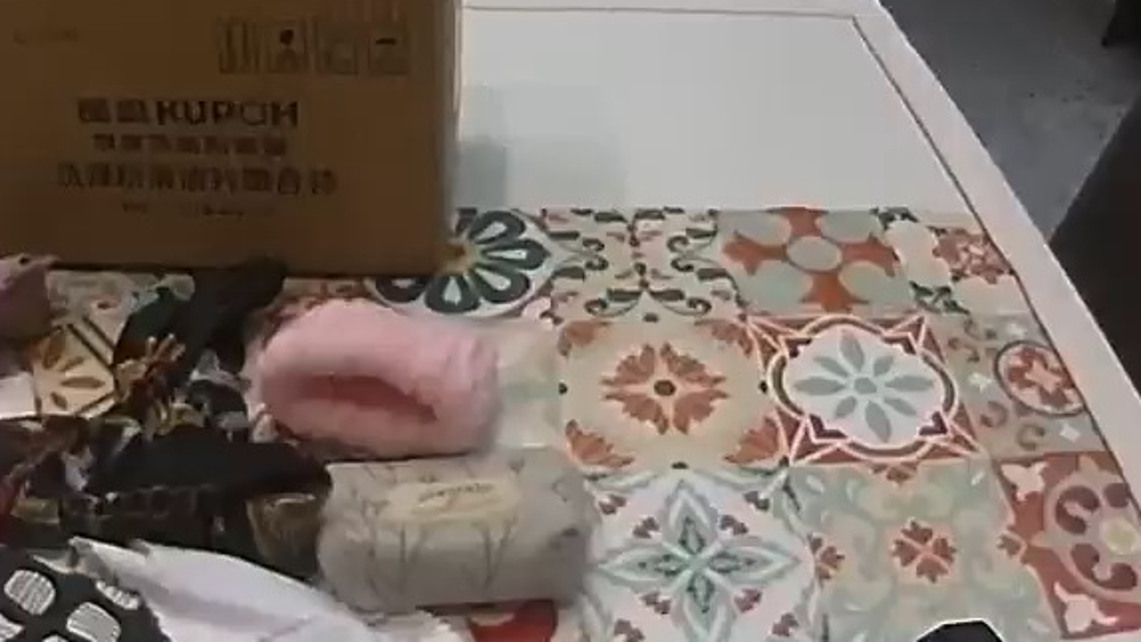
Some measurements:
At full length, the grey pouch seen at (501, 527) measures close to 3.8 in.
